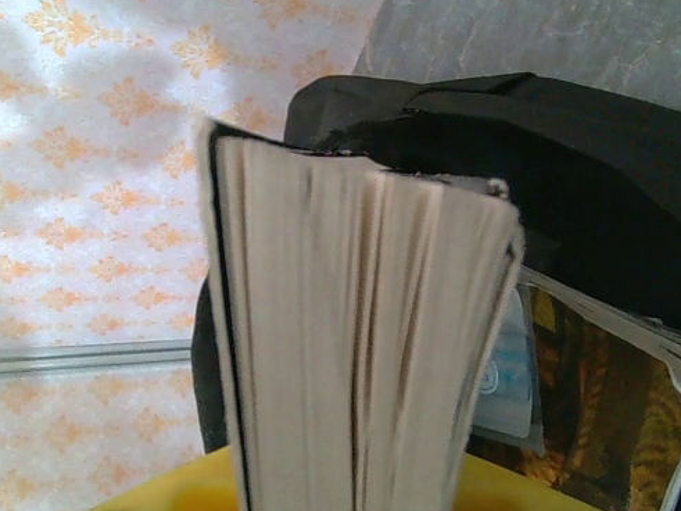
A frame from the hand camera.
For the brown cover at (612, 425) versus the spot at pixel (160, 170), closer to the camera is the brown cover at (612, 425).
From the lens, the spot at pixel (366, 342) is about 5 cm away.
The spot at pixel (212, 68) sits 55 cm from the camera.
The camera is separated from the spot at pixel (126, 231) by 70 cm.
